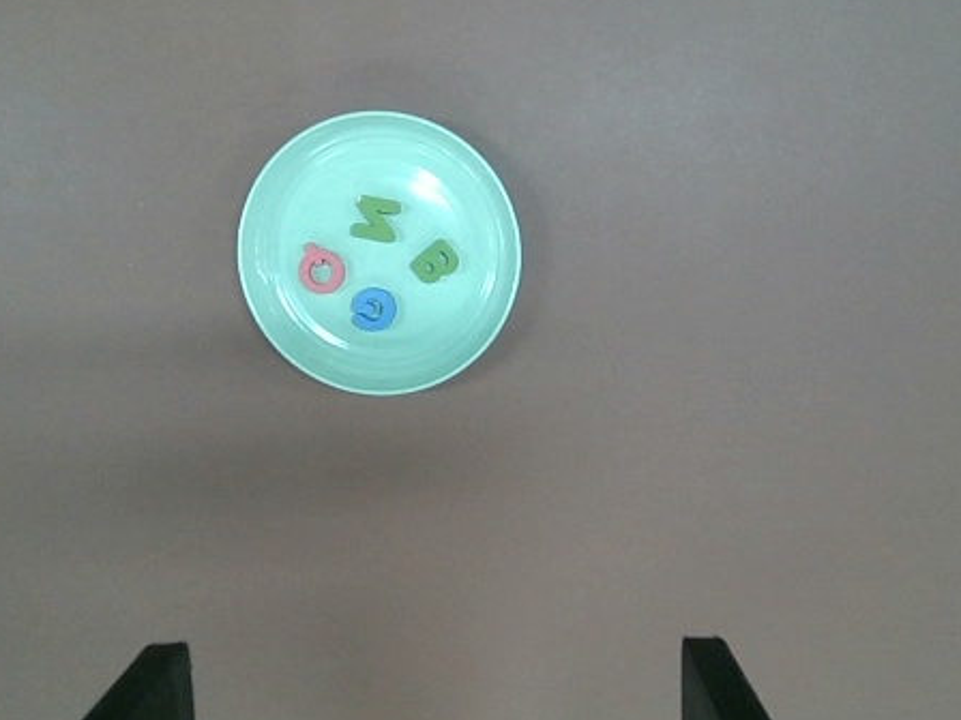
The mint green plate at pixel x=380, y=232 is roughly 197mm across.
